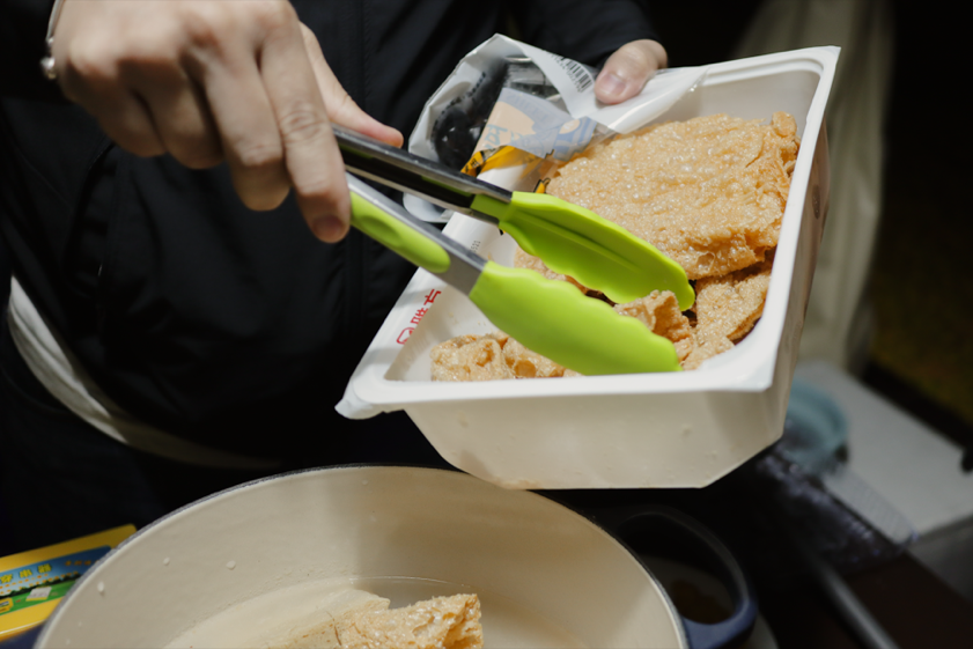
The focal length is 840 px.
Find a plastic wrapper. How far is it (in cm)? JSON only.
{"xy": [528, 113], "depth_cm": 43.6}
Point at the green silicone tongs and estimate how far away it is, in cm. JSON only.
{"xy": [529, 223], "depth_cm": 35.7}
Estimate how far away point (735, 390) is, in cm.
26.6
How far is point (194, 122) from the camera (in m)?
0.282
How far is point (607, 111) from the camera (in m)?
0.446
